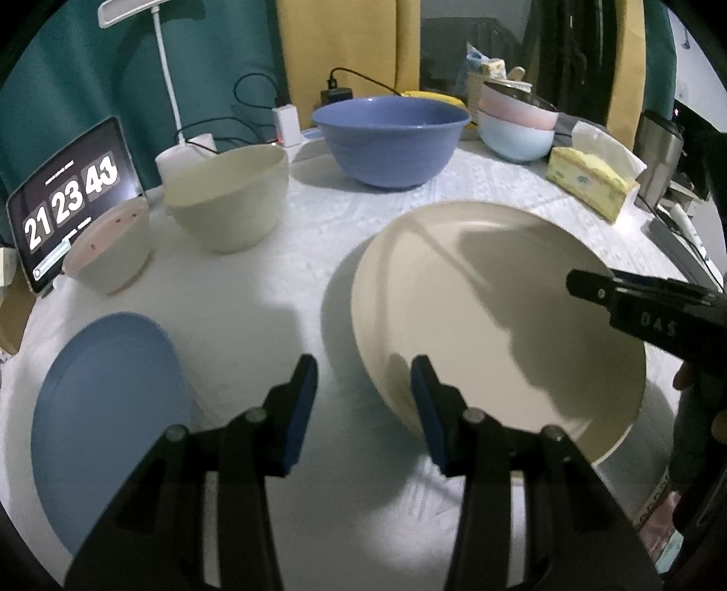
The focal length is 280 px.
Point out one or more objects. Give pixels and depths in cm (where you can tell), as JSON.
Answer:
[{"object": "smaller blue plate", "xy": [105, 400]}, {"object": "large cream plate", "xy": [495, 318], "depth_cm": 15.4}, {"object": "tablet clock", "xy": [68, 204]}]

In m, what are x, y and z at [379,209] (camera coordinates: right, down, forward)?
(0.017, -0.081, 0.258)

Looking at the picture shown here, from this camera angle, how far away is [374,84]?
1.212 feet

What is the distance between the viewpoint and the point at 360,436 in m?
0.127

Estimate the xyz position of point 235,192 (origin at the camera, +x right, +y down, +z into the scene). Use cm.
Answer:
(-8.9, -7.2, 17.5)

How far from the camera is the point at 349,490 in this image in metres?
0.109

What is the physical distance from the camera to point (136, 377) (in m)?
0.141

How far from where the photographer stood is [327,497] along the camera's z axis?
0.349 feet

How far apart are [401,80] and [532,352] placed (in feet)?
1.539

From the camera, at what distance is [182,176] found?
0.215 metres

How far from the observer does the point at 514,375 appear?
0.130m

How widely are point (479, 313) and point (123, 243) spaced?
286 millimetres

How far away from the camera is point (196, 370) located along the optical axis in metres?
0.154

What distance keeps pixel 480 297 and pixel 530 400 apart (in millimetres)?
72

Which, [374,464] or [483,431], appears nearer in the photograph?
[483,431]

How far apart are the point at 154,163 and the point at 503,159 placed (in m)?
0.552

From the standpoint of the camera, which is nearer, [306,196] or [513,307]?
[513,307]

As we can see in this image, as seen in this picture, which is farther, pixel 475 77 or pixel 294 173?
pixel 475 77
